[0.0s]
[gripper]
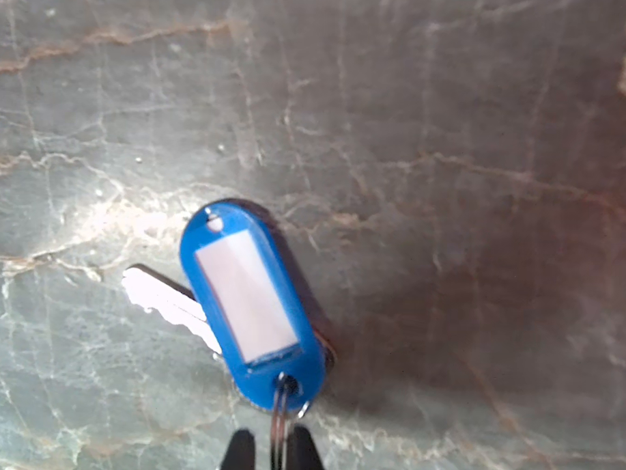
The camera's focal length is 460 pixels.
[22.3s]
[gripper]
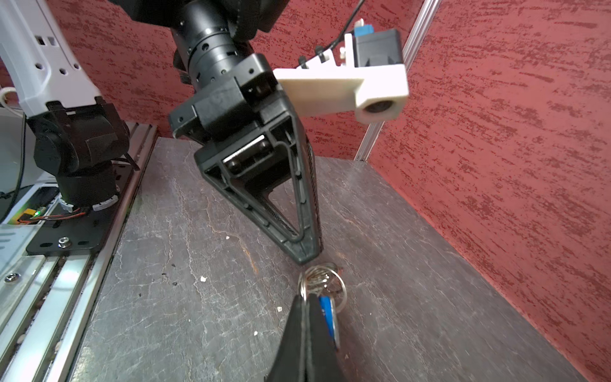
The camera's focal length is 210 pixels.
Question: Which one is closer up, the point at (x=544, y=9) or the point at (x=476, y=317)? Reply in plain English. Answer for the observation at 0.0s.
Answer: Looking at the point at (x=544, y=9) and the point at (x=476, y=317), the camera sits closer to the point at (x=544, y=9).

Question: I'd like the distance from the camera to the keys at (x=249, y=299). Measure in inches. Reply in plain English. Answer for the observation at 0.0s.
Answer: By my estimate, the keys at (x=249, y=299) are 4.2 inches from the camera.

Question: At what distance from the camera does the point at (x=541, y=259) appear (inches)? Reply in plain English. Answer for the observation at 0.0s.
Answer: The camera is separated from the point at (x=541, y=259) by 3.9 inches.

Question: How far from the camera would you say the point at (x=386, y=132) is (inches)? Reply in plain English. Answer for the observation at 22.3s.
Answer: The range from the camera to the point at (x=386, y=132) is 31.8 inches.

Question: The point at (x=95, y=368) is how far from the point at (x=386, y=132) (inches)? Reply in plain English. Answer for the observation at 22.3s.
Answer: The point at (x=386, y=132) and the point at (x=95, y=368) sit about 34.3 inches from each other.

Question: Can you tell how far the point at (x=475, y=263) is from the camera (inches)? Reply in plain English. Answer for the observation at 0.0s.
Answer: The range from the camera to the point at (x=475, y=263) is 4.0 inches.

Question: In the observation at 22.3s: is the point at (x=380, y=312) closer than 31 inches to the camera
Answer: yes

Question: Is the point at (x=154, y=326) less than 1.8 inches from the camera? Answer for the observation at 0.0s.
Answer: no

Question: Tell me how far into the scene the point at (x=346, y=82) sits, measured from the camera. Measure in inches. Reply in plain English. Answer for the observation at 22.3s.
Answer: The range from the camera to the point at (x=346, y=82) is 5.3 inches.

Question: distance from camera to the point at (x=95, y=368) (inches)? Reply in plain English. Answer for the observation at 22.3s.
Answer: Seen from the camera, the point at (x=95, y=368) lies at a depth of 8.1 inches.

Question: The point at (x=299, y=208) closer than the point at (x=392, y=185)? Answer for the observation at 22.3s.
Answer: yes

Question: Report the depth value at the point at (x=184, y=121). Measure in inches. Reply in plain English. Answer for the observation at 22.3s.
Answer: The range from the camera to the point at (x=184, y=121) is 4.5 inches.

